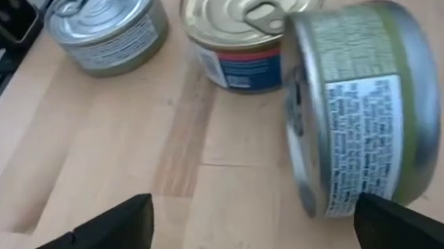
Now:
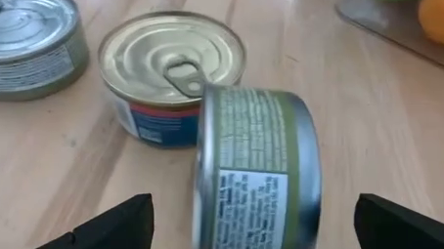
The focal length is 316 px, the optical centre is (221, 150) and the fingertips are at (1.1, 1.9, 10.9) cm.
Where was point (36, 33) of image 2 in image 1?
[122, 10]
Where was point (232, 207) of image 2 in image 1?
[345, 117]
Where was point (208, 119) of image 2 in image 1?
[304, 40]
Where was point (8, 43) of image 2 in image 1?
[101, 24]
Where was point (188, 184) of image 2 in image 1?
[281, 123]
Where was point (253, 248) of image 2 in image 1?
[373, 154]
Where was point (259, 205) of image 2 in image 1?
[373, 110]
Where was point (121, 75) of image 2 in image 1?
[203, 29]
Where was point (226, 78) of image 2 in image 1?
[307, 8]
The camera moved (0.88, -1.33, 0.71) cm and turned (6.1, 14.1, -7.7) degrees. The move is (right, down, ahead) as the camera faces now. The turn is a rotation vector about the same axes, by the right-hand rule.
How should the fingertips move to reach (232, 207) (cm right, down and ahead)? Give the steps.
In image 1: (345, 117)
Lens distortion: small
With the camera's turn undone = (345, 117) rotated by (-6.1, -14.1, 7.7) degrees = (262, 163)
Shift in y = 163 - 207 = -44 px
Pixels from centre = 163 - 150 = 13 px
Depth = (focal length · move down - pixels from centre · move ahead) / shift = (316 · (-1.33) - 13 · 0.71) / (-44) = (-420.28 - 9.23) / (-44) = -429.51 / (-44) = 9.8 cm
Right of the camera = (x - centre x) · depth / focal length = (232 - 221) · 9.8 / 316 = 0.3 cm
Down from the camera = (y - centre y) · depth / focal length = (207 - 150) · 9.8 / 316 = 1.8 cm
Offset = (right, down, depth) - fingertips = (0.3, 1.8, 9.8) - (1.1, 1.9, 10.9) = (-0.8, -0.1, -1.1) cm
Between the fingers? yes
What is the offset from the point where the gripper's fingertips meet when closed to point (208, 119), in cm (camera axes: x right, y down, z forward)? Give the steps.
In image 1: (304, 40)
Lens distortion: small
With the camera's turn undone = (304, 40) rotated by (-6.1, -14.1, 7.7) degrees = (234, 86)
Shift in y = 86 - 119 = -33 px
Pixels from centre = 86 - 150 = -64 px
Depth = (focal length · move down - pixels from centre · move ahead) / shift = (316 · (-1.33) - (-64) · 0.71) / (-33) = (-420.28 - (-45.44)) / (-33) = -374.84 / (-33) = 11.4 cm
Right of the camera = (x - centre x) · depth / focal length = (208 - 221) · 11.4 / 316 = -0.5 cm
Down from the camera = (y - centre y) · depth / focal length = (119 - 150) · 11.4 / 316 = -1.1 cm
Offset = (right, down, depth) - fingertips = (-0.5, -1.1, 11.4) - (1.1, 1.9, 10.9) = (-1.6, -3.0, 0.5) cm
Between the fingers? no
